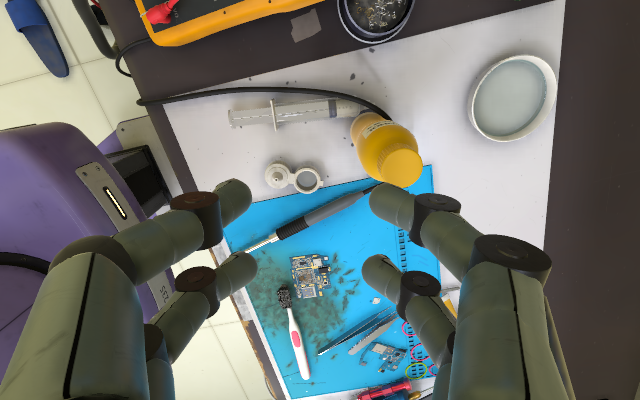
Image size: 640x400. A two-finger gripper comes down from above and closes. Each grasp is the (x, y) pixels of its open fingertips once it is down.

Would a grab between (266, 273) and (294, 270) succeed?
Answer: No

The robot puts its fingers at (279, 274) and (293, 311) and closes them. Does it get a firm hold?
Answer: Yes

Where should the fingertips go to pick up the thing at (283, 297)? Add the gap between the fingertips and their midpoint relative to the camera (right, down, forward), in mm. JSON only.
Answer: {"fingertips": [[272, 295], [299, 292]], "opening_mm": 37, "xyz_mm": [-46, 127, 397]}

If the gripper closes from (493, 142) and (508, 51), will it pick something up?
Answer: Yes

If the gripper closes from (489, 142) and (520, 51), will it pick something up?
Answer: Yes

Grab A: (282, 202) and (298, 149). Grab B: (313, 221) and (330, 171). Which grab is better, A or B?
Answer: A

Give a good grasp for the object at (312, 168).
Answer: [[290, 196], [298, 154]]

